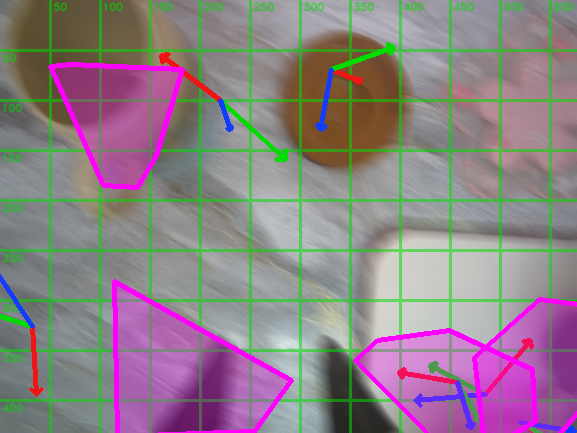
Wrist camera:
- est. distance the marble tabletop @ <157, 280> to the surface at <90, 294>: 6.7 cm
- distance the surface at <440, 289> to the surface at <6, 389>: 42.7 cm
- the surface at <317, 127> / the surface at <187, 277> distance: 17.7 cm
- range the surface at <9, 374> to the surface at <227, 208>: 26.5 cm
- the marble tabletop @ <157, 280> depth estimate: 22.8 cm
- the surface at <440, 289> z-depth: 23.1 cm
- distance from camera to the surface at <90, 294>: 22.7 cm
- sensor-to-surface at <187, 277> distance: 22.8 cm
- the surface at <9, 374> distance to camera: 22.8 cm
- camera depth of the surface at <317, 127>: 21.7 cm
